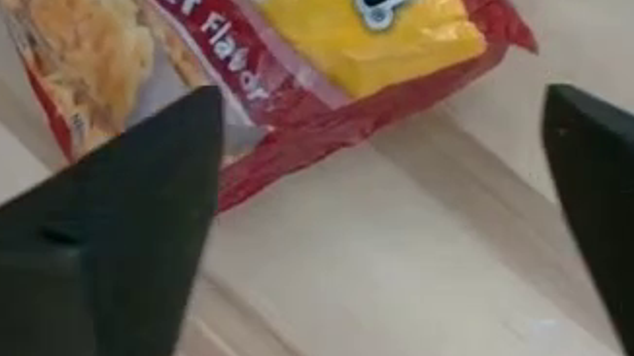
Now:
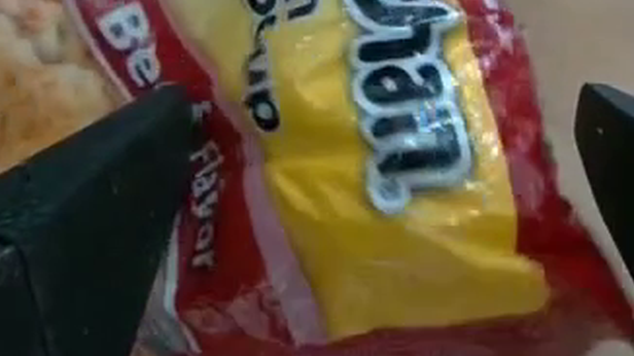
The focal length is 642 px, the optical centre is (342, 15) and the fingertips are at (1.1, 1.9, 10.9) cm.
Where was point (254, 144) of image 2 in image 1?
[251, 8]
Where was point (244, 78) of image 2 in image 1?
out of view
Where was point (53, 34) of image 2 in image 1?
out of view
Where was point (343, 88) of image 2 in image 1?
out of view
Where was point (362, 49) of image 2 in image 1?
out of view
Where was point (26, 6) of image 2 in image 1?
out of view
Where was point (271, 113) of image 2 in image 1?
out of view
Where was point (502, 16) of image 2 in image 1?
out of view
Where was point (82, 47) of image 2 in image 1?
out of view
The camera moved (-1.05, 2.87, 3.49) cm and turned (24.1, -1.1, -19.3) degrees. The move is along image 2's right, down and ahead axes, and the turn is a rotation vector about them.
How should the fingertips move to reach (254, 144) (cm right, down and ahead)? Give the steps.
In image 1: (251, 8)
Lens distortion: small
Without the rotation = (251, 8) rotated by (-24.1, 1.1, 19.3) degrees = (217, 256)
Disparity in y = 256 − 144 = 112 px
Pixels from centre = 256 − 15 = 241 px
Depth = (focal length × move down − pixels from centre × move ahead) / disparity = (642 × 2.87 − 241 × 3.49) / 112 = (1842.54 − 841.09) / 112 = 1001.45 / 112 = 8.9 cm
Right of the camera = (x − centre x) × depth / focal length = (254 − 342) × 8.9 / 642 = -1.2 cm
Down from the camera = (y − centre y) × depth / focal length = (144 − 15) × 8.9 / 642 = 1.8 cm
From the fingertips = (right, down, depth) − fingertips = (-1.2, 1.8, 8.9) − (1.1, 1.9, 10.9) = (-2.3, -0.1, -2.0) cm
Would closing now pinch that exact spot? maybe
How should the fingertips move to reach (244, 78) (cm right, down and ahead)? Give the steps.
In image 1: out of view, so can't triangulate
Depth by eye ≈ 9.6 cm
Right of the camera = (x − centre x) × depth / focal length = (244 − 342) × 9.6 / 642 = -1.5 cm
Down from the camera = (y − centre y) × depth / focal length = (78 − 15) × 9.6 / 642 = 0.9 cm
From the fingertips = (right, down, depth) − fingertips = (-1.5, 0.9, 9.6) − (1.1, 1.9, 10.9) = (-2.6, -1.0, -1.3) cm
Would closing now pinch that exact spot? maybe
